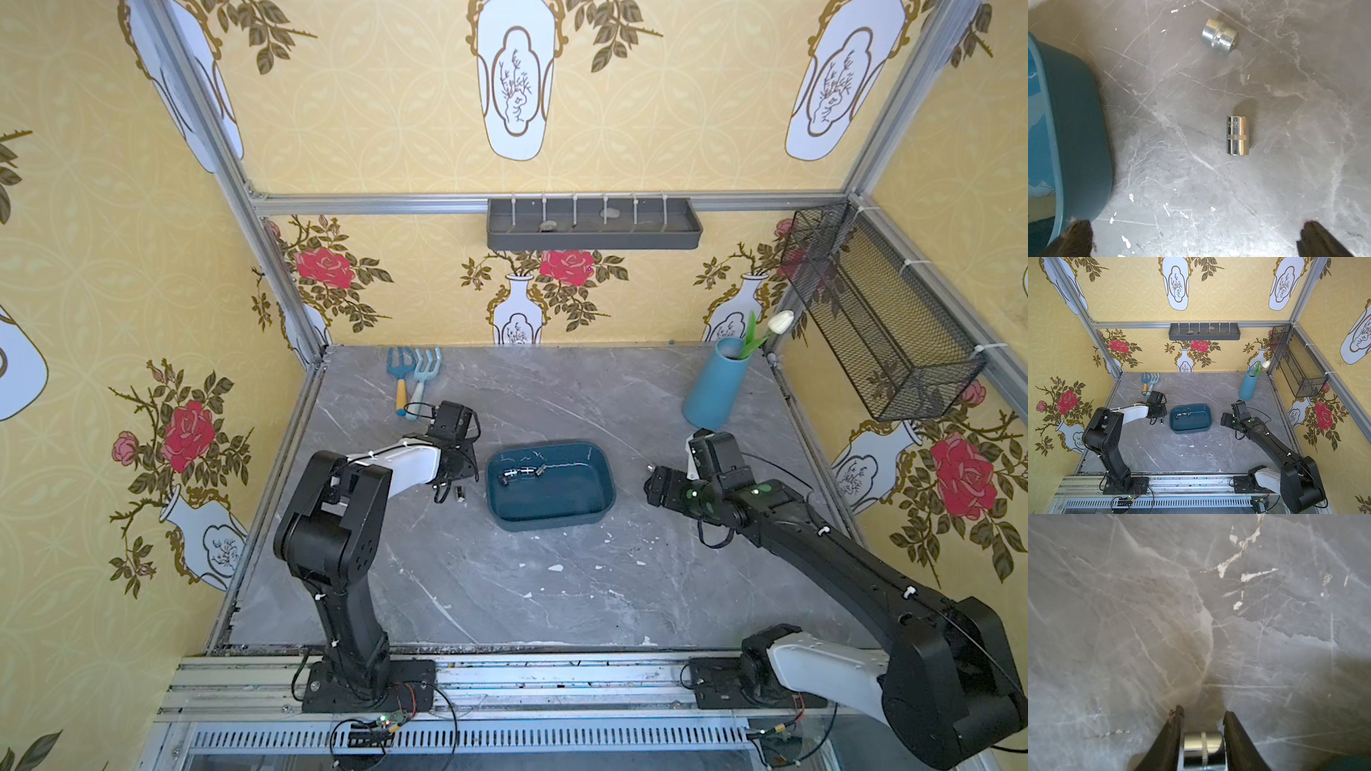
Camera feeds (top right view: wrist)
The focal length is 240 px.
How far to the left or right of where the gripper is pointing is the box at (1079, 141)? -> Left by 0.077 m
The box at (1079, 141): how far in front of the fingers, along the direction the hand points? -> 0.074 m
